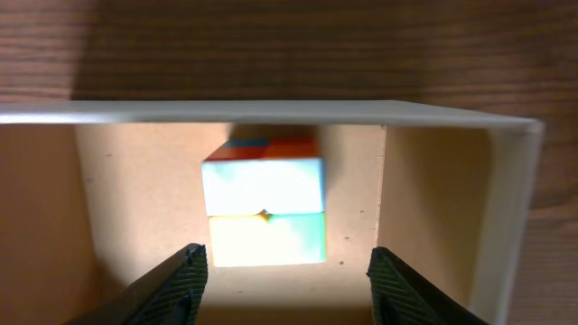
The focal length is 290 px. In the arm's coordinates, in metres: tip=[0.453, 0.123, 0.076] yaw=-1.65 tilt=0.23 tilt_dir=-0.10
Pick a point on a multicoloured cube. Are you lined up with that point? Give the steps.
Multicoloured cube: pixel (262, 172)
Spot straight below the gripper: (286, 229)
Offset right in the image ~ -0.010 m
Offset up in the image ~ 0.024 m
Image right, in the arm's axes = (cos(yaw), sin(yaw)) = (cos(-1.65), sin(-1.65)) = (-0.079, -0.997)
Image up, in the arm's axes = (-sin(yaw), cos(yaw)) = (0.997, -0.079)
Move = offset right * image right + offset up * image up = -0.010 * (-0.079, -0.997) + 0.024 * (0.997, -0.079) = (0.025, 0.008) m
Target = tip + move = (0.453, 0.123) + (0.025, 0.008) = (0.478, 0.131) m
Distance to move = sqrt(0.025**2 + 0.008**2) = 0.026 m
Lined up (within 0.02 m)? 0.026 >= 0.02, so no
